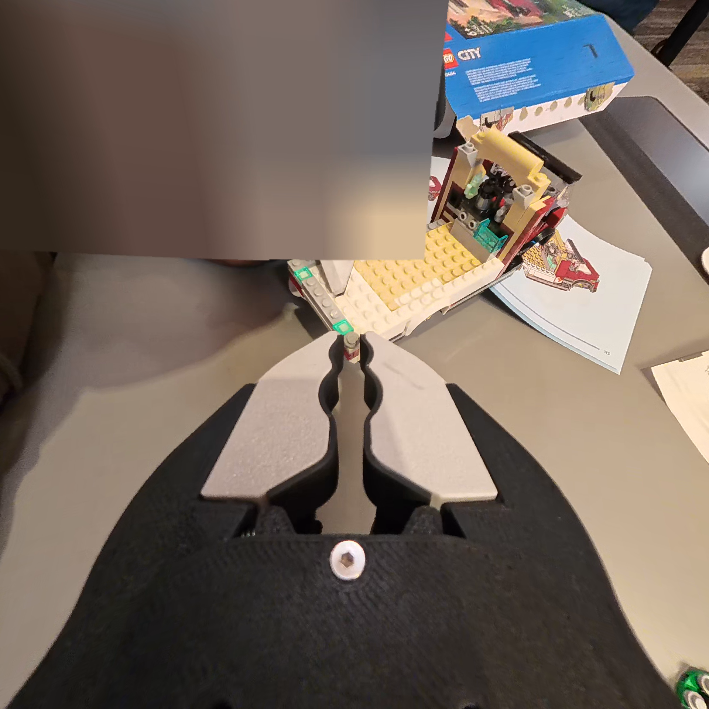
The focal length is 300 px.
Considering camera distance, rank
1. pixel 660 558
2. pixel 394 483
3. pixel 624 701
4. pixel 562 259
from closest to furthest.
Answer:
1. pixel 624 701
2. pixel 394 483
3. pixel 660 558
4. pixel 562 259

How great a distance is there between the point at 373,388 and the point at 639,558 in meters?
0.210

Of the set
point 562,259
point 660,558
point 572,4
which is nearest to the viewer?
point 660,558

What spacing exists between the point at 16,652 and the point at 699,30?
4.906m

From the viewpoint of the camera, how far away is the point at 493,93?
0.277 meters

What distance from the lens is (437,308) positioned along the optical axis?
162 millimetres

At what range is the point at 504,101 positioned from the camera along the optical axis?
10.92 inches

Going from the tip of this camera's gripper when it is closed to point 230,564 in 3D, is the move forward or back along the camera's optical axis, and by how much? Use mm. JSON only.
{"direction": "back", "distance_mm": 95}

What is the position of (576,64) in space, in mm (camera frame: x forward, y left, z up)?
(298, -223, 291)

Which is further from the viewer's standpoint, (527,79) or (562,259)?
(527,79)

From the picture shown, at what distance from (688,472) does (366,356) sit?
0.243 meters

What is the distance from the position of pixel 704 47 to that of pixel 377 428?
4.435 meters

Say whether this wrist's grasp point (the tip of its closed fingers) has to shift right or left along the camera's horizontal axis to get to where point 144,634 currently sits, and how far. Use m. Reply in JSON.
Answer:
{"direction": "left", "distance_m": 0.029}

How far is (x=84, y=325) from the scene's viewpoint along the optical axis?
0.230m

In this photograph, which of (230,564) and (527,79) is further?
(527,79)

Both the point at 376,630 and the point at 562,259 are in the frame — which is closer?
the point at 376,630

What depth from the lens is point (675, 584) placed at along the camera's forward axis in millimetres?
170

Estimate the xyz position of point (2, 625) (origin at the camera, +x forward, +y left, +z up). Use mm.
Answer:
(153, 182, -140)

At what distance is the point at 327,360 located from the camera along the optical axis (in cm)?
10.7

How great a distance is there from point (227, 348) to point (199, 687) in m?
0.208

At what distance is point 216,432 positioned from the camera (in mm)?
79

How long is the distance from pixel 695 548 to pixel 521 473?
0.217m

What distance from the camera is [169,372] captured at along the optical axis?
216mm

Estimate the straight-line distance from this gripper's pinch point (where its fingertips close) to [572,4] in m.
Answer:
0.477

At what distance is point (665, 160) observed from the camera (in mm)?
340

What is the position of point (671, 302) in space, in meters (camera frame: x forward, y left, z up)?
(0.255, -0.272, 0.044)

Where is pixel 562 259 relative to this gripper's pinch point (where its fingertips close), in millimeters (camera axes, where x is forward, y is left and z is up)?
(118, -185, 76)
